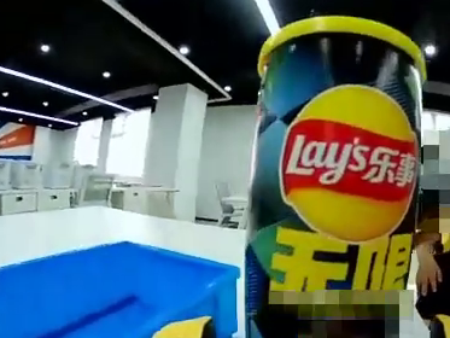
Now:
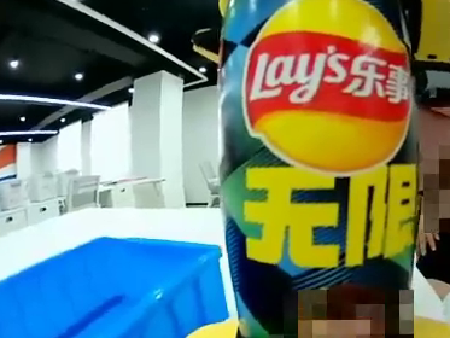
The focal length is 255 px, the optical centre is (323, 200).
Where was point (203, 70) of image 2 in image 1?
[228, 89]
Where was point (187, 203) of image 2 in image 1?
[197, 217]
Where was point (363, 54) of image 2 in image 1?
[381, 146]
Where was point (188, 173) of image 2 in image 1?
[202, 188]
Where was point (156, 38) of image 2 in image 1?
[186, 50]
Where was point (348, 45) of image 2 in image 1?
[369, 137]
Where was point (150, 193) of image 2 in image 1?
[162, 202]
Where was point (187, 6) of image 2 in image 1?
[220, 25]
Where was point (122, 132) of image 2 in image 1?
[142, 136]
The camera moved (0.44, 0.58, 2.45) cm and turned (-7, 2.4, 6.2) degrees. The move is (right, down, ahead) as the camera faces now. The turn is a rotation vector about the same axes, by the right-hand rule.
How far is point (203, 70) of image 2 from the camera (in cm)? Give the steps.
Same point in image 1: (228, 89)
Lens distortion: too large to triangulate
Depth ≈ 382.9 cm
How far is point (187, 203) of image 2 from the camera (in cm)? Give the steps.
Same point in image 1: (197, 217)
Lens distortion: too large to triangulate
Depth ≈ 446.8 cm
